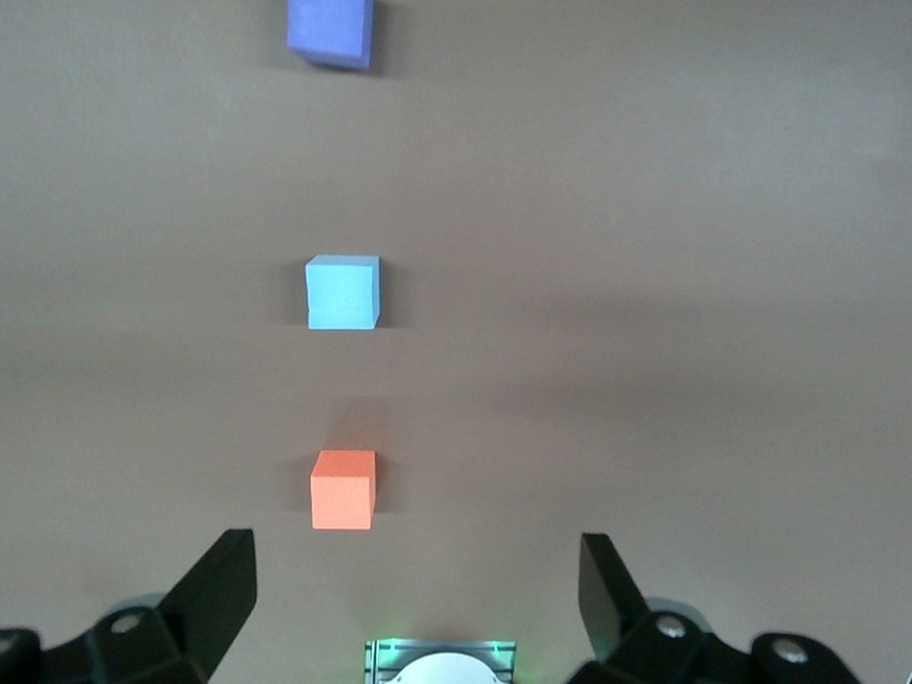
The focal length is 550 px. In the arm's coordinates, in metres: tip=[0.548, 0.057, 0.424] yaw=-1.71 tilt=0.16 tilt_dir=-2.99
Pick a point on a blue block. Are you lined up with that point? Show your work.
Blue block: at (344, 284)
Spot straight below the gripper: (425, 293)
Gap right in the image ≈ -0.073 m
Gap up in the image ≈ 0.021 m
Image right, in the arm's axes = (cos(yaw), sin(yaw)) = (cos(-1.71), sin(-1.71)) = (-0.139, -0.990)
Image up, in the arm's axes = (-sin(yaw), cos(yaw)) = (0.990, -0.139)
Move = gap right * image right + gap up * image up = -0.073 * (-0.139, -0.990) + 0.021 * (0.990, -0.139) = (0.031, 0.069) m
New position = tip + move = (0.548, 0.057) + (0.031, 0.069) = (0.579, 0.126) m
Distance to move = sqrt(0.031^2 + 0.069^2) = 0.076 m
Lined up (within 0.02 m)? 0.076 >= 0.02, so no
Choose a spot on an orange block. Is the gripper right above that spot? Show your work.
Orange block: at (344, 478)
Spot straight below the gripper: (425, 293)
Gap right in the image ≈ -0.089 m
Gap up in the image ≈ -0.181 m
Image right, in the arm's axes = (cos(yaw), sin(yaw)) = (cos(-1.71), sin(-1.71)) = (-0.139, -0.990)
Image up, in the arm's axes = (-sin(yaw), cos(yaw)) = (0.990, -0.139)
Move = gap right * image right + gap up * image up = -0.089 * (-0.139, -0.990) + (-0.181) * (0.990, -0.139) = (-0.167, 0.113) m
New position = tip + move = (0.548, 0.057) + (-0.167, 0.113) = (0.381, 0.170) m
Distance to move = sqrt((-0.167)^2 + 0.113^2) = 0.202 m
Lined up (within 0.02 m)? 0.202 >= 0.02, so no
